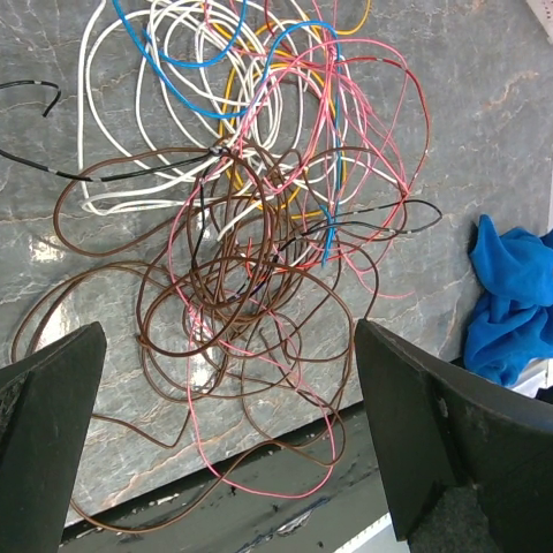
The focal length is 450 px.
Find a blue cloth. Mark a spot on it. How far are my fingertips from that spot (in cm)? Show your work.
Where the fingertips would meet: pixel (228, 334), depth ≈ 14.9 cm
Blue cloth: pixel (520, 325), depth ≈ 51.2 cm
Forward = object depth - fingertip depth = 51.2 - 14.9 = 36.3 cm
Right of the fingertips ≈ 33.0 cm
Down from the fingertips ≈ 3.6 cm
Straight-line distance = sqrt(forward^2 + right^2 + down^2) = sqrt(36.3^2 + 33.0^2 + 3.6^2) = 49.2 cm
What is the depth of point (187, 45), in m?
0.247
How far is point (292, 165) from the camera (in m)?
0.306
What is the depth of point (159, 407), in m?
0.261
